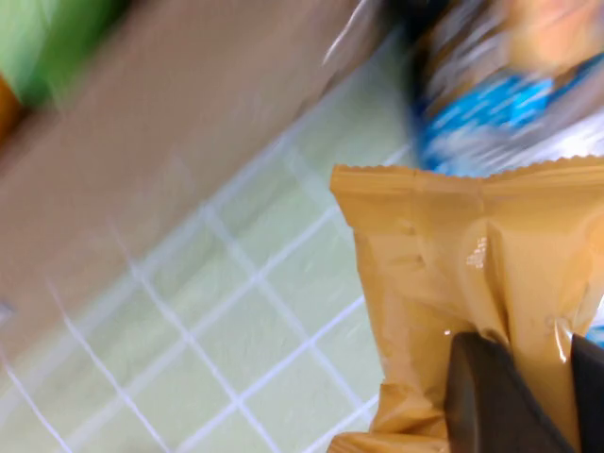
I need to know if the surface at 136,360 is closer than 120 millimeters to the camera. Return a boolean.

False

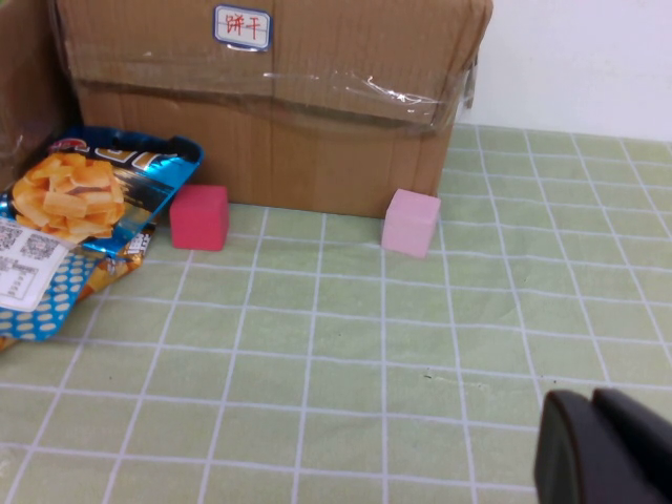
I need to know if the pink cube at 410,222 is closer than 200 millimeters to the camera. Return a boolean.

False

